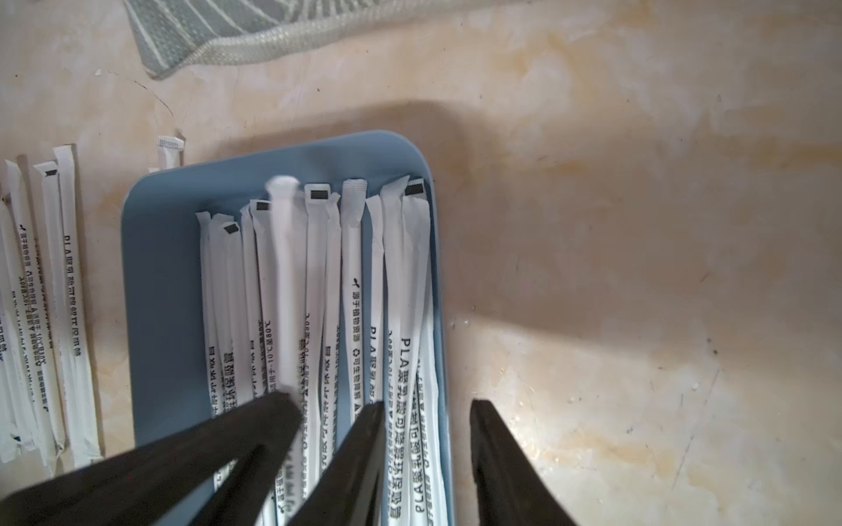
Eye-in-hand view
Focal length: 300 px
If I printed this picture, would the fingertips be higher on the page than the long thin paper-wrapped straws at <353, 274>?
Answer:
No.
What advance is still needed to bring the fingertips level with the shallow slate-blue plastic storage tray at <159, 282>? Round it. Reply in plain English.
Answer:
I'd say 4 inches.
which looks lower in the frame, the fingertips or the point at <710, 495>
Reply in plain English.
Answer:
The point at <710, 495> is lower in the frame.
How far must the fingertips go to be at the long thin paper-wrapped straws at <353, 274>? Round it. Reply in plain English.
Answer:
That's about 4 inches.
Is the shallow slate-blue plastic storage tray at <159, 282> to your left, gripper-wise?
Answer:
yes
